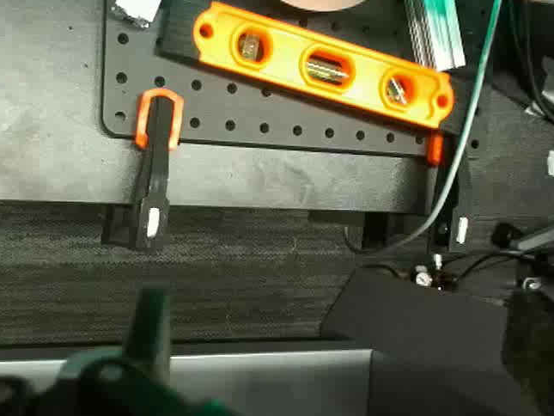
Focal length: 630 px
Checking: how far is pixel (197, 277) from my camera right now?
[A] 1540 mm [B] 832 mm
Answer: [A]
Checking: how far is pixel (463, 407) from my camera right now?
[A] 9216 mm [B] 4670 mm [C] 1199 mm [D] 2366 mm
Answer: [C]
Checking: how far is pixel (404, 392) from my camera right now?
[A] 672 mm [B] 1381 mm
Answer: [B]
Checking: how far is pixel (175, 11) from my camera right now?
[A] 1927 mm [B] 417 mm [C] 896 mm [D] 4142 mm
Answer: [B]
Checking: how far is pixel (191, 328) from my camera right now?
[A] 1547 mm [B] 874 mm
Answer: [A]
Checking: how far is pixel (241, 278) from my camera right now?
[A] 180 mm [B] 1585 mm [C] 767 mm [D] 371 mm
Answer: [B]
